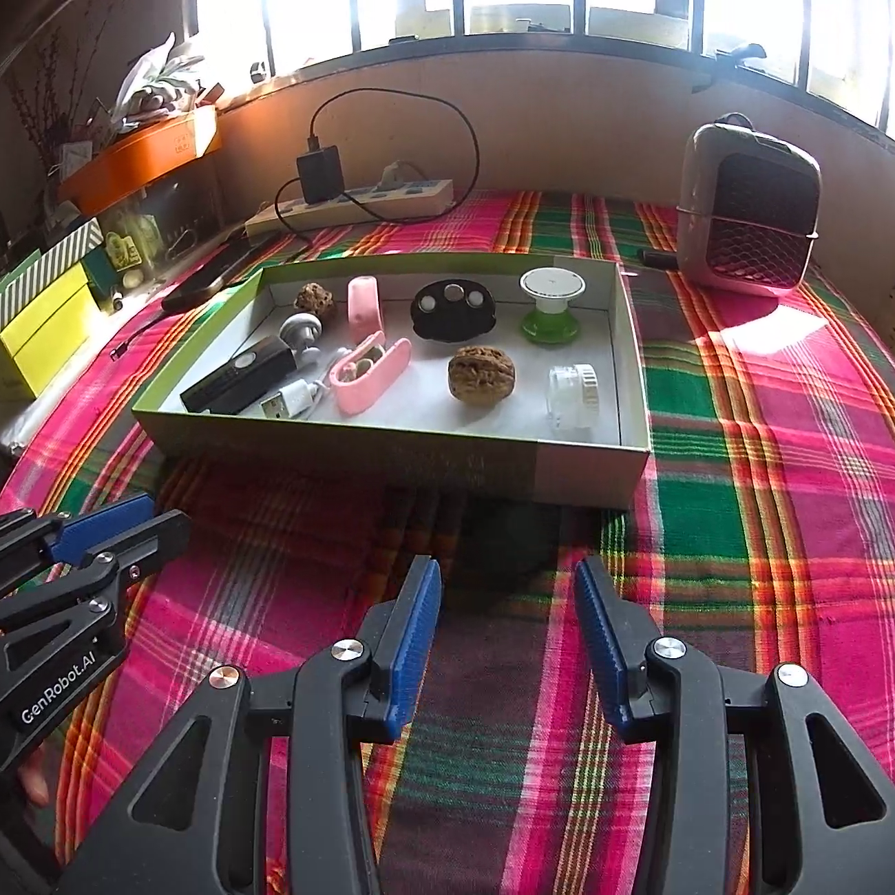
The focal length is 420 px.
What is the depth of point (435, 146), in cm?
42.2
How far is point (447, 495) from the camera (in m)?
0.164
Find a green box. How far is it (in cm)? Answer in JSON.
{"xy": [396, 451], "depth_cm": 14.6}
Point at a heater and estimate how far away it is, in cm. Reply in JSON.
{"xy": [746, 209], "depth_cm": 22.0}
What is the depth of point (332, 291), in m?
0.255
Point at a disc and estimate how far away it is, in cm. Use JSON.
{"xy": [451, 310], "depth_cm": 21.9}
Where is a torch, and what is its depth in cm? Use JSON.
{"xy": [241, 377], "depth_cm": 18.2}
